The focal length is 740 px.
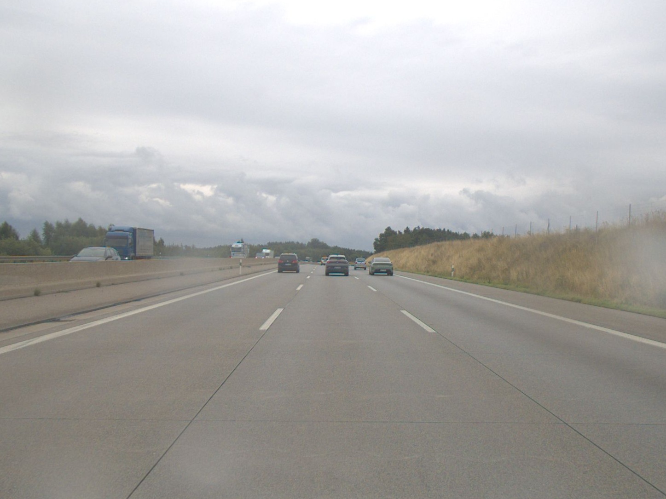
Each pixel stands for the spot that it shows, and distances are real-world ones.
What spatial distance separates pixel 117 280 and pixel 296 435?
24.8m

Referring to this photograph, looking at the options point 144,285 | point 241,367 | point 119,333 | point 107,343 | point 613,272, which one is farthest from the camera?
point 613,272

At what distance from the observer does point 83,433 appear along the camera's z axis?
645 cm

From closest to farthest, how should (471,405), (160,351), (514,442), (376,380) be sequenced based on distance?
1. (514,442)
2. (471,405)
3. (376,380)
4. (160,351)

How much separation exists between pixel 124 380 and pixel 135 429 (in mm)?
2727

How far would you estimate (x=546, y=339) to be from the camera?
13964 millimetres

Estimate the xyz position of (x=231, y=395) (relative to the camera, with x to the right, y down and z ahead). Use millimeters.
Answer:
(-1109, 1519, 8133)

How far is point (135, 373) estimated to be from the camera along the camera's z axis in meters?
9.60

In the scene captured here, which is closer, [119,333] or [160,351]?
[160,351]

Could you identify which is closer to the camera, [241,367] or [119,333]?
[241,367]

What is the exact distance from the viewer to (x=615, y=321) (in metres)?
18.1

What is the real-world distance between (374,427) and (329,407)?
0.92 m

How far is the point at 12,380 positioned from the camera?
9046 mm

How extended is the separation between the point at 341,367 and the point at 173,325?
668cm

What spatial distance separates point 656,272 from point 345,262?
29350mm

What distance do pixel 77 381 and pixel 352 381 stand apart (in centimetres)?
329

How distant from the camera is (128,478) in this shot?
16.9 feet

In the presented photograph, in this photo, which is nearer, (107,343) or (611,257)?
(107,343)

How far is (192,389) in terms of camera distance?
333 inches

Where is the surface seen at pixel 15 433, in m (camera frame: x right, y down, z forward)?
(-2.68, 1.48, 6.37)

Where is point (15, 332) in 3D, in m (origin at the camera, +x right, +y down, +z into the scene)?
(-6.13, 1.52, 14.55)

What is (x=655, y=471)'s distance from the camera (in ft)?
17.5

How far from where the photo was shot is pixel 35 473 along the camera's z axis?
5234mm
